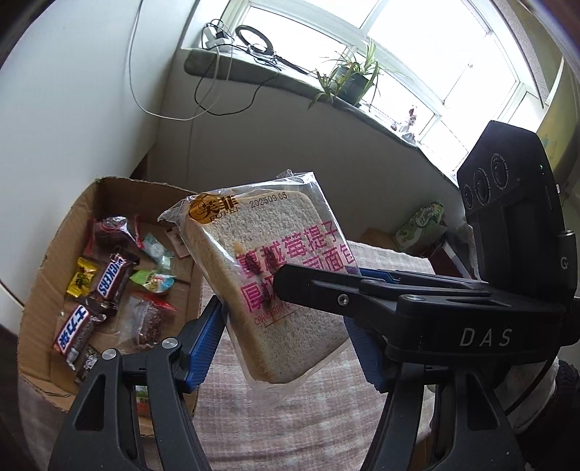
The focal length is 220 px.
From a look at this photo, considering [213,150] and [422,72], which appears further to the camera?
[422,72]

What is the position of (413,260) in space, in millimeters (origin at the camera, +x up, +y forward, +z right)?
(-50, 515, 333)

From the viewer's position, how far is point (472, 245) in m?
1.016

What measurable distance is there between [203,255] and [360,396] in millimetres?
275

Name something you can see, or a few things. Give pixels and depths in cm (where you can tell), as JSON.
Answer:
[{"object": "cardboard box", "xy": [54, 253]}, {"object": "bread pack", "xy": [275, 261], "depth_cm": 10.8}, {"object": "potted plant", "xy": [351, 79], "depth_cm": 52.2}]

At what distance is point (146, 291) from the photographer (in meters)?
0.207

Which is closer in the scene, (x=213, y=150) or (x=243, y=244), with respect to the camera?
(x=243, y=244)

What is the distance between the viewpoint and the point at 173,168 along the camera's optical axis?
2.114 ft

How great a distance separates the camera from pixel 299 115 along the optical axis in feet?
1.892

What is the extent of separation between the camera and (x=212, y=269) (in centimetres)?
10.0

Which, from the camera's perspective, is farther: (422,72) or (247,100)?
(422,72)

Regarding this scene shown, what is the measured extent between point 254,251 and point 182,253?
0.625ft

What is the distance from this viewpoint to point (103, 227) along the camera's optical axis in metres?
0.192

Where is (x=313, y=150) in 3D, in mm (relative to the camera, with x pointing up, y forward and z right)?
(291, 672, 90)

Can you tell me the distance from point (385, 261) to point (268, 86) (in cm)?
53.8

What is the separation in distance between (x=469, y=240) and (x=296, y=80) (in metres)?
1.303

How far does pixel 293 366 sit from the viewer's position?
0.318 feet

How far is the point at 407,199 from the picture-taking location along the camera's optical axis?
2.880 feet
